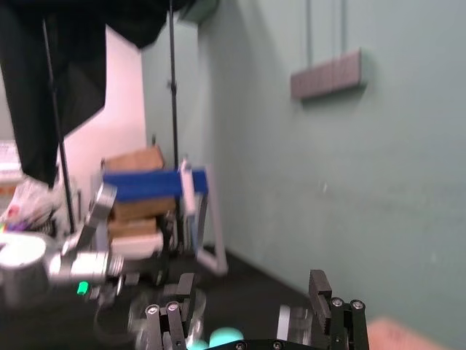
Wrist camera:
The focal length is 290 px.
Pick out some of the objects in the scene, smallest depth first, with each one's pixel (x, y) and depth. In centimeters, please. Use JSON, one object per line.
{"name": "clear glass", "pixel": [137, 323], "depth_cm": 33.9}
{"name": "clear glass", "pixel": [300, 324], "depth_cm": 43.6}
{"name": "grey wall box", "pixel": [348, 71], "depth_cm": 76.5}
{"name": "black cloth", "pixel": [76, 28], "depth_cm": 121.5}
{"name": "white plastic bag", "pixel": [32, 201], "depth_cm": 134.6}
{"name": "cardboard box", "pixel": [116, 230], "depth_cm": 178.6}
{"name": "cardboard box", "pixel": [151, 158], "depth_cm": 189.8}

